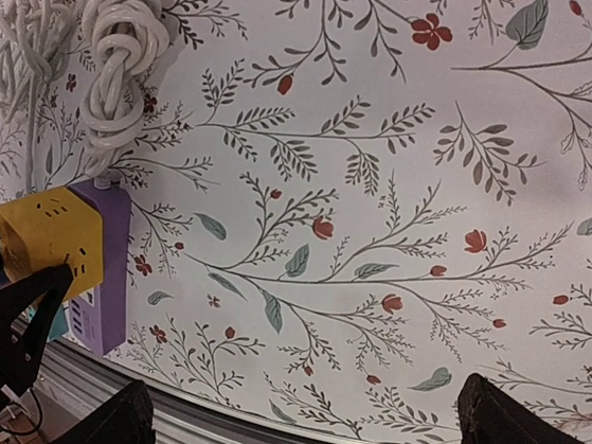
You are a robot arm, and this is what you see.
**In gripper-forward terms, how far away is the yellow cube adapter at pixel (49, 229) from the tips?**
Roughly 10.1 cm ahead of the tips.

**Would a move to the left bring the gripper in line with the yellow cube adapter at pixel (49, 229)?**
yes

**Left or right of the claw is the purple power strip at pixel (99, 309)?**
Left, judging by the image.

**how far do the fingers have to go forward to get to the purple power strip at pixel (99, 309)**
It's 14.0 cm.

